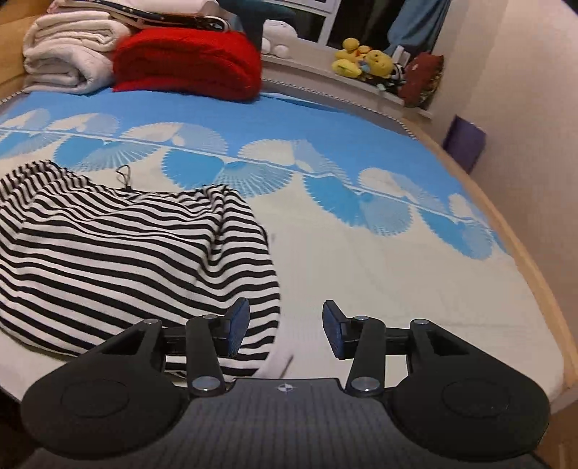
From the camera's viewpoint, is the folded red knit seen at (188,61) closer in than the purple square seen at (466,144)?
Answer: Yes.
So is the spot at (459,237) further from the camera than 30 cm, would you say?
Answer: Yes.
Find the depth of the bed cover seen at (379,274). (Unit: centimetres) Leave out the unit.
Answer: 39.6
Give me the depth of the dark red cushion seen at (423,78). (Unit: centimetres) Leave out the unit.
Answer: 113.3
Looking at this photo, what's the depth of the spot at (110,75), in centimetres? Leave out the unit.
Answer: 73.2
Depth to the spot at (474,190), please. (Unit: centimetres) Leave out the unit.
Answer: 78.4
